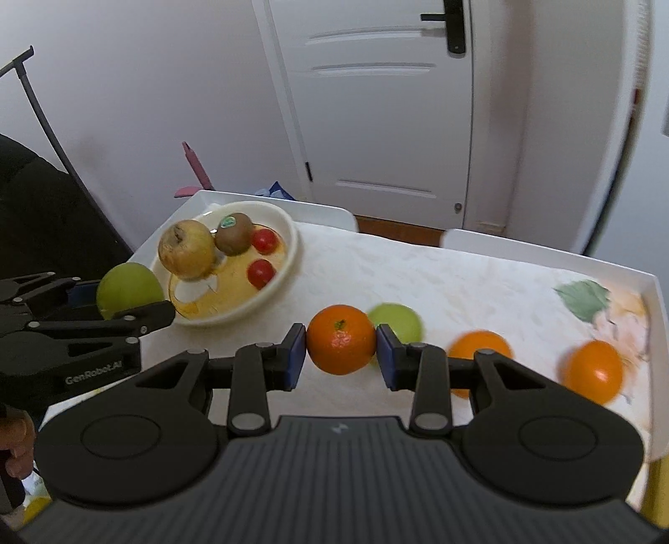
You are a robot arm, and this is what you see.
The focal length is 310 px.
Operator: Report the depth value at pixel column 447, row 151.
Robot: Approximately 1102 millimeters.
Operator: Report the depth value at pixel column 470, row 51.
Robot: Approximately 784 millimeters.
Operator: Report the depth value at pixel column 428, row 355.
Robot: Approximately 91 millimeters.
Operator: Report the depth value at pixel column 237, row 204.
Robot: Approximately 412 millimeters.
Operator: Report the depth value at pixel column 509, row 441.
Robot: Approximately 47 millimeters.
